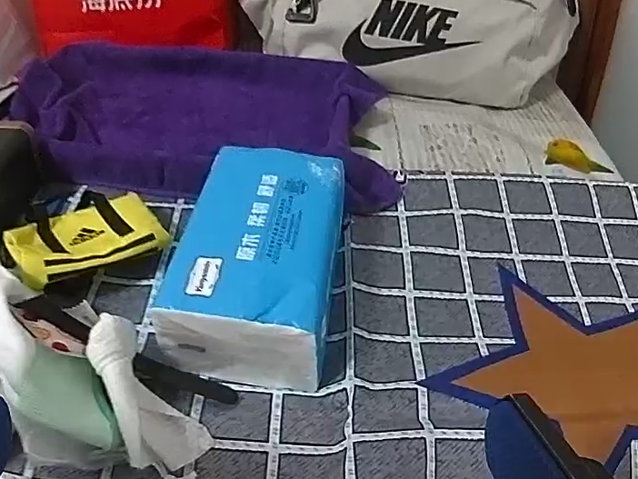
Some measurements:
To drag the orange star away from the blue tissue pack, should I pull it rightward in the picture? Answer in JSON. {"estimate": "yes"}
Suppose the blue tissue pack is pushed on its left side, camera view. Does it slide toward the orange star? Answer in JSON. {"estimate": "yes"}
